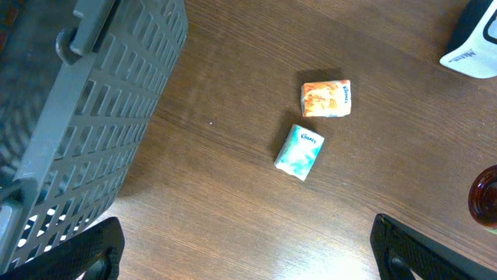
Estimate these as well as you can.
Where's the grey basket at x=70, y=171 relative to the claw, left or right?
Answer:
Left.
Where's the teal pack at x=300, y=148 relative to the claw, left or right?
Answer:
Right.
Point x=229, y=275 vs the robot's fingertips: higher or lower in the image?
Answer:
Lower.
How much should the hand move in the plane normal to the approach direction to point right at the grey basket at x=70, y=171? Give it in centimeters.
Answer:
Left by 15.3 centimeters; down by 4.6 centimeters.
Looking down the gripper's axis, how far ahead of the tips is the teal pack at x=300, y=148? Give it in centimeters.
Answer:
27.6 centimeters.
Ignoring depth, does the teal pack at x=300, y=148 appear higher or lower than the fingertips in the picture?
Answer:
Higher.
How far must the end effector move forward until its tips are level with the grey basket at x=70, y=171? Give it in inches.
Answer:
4.3 inches.
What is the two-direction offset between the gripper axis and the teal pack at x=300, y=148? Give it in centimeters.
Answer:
Right by 8.0 centimeters; down by 11.2 centimeters.
